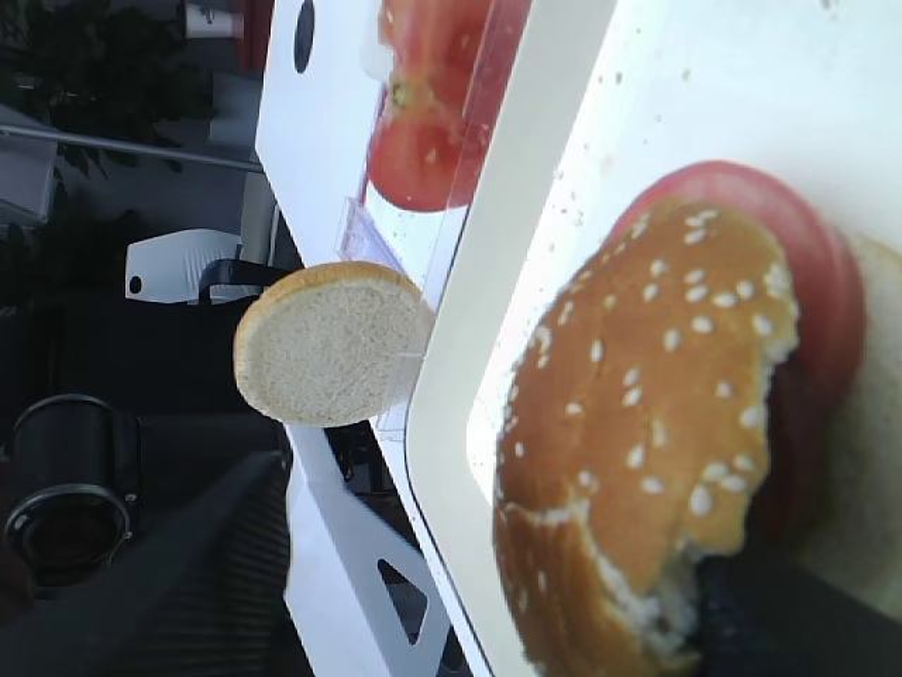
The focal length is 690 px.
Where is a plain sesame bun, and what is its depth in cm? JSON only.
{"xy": [324, 342], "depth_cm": 28.4}
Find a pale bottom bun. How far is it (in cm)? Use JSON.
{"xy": [853, 550], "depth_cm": 12.4}
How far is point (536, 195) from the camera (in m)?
0.238
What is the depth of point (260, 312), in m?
0.265
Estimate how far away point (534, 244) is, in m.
0.245
